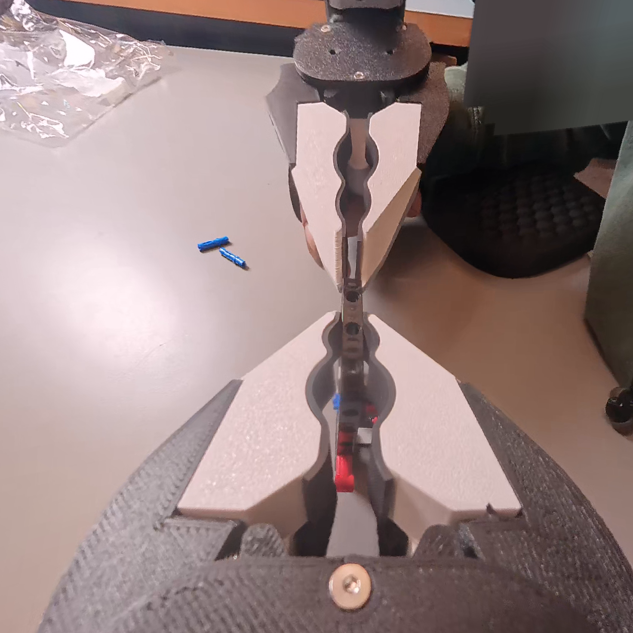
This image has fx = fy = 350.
### In terms of distance to the camera, which is greater: point (555, 239) or the grey bench at (96, 339)?
point (555, 239)

### hey which is further back, point (400, 395) or point (143, 385)
point (143, 385)

### I'm trying to figure out if point (587, 306) or point (235, 448) is closer to the camera. Which?
point (235, 448)

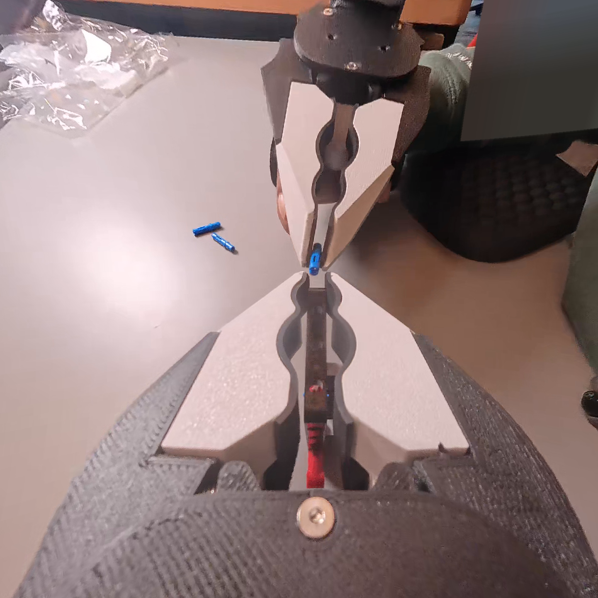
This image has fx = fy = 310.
### In terms of distance to the camera, which is greater: the grey counter at (88, 315) or point (210, 206)?
point (210, 206)

### hey which is further back, the long black lego beam at (316, 351) or point (263, 221)
point (263, 221)

### I'm trying to figure out if point (206, 287) or point (345, 433) is closer to the camera. Which?
point (345, 433)

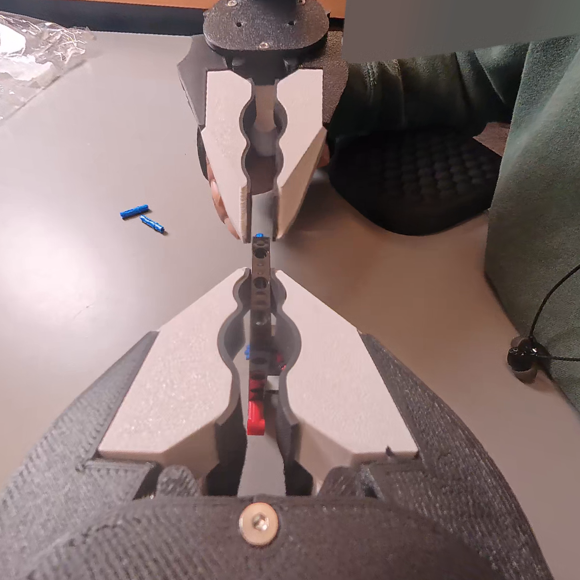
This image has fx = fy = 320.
### In terms of distance to the camera, which is greater: the worktop at (2, 293) or the black holed beam at (260, 293)?
the worktop

### hey which is further back, point (134, 359) or point (132, 271)
point (132, 271)

### I'm trying to figure out if point (396, 101) or point (364, 418) is closer to the camera. Which?
point (364, 418)

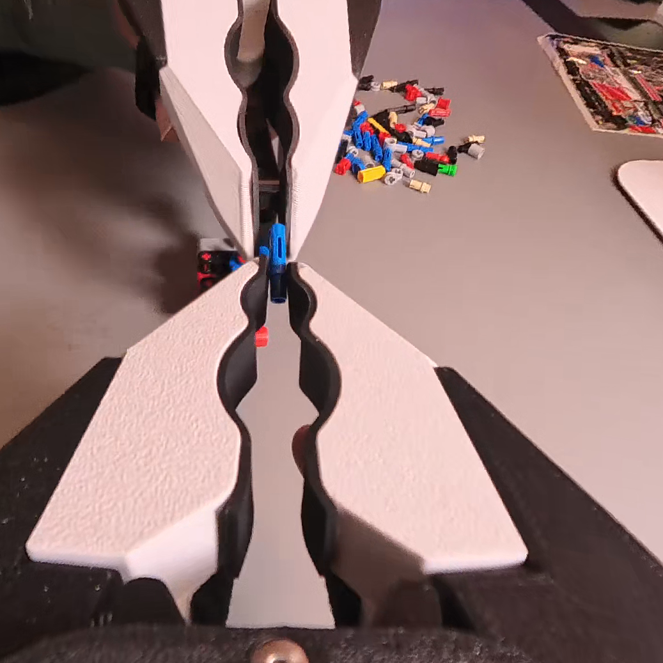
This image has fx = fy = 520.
### In terms of distance to the camera, which is greater: point (510, 77) or point (438, 217)?
point (510, 77)

### hey which is further back, point (314, 307) or point (512, 573)
point (314, 307)

### I'm trying to figure out if point (610, 45) or point (629, 492) is closer to the camera. Which?
point (629, 492)

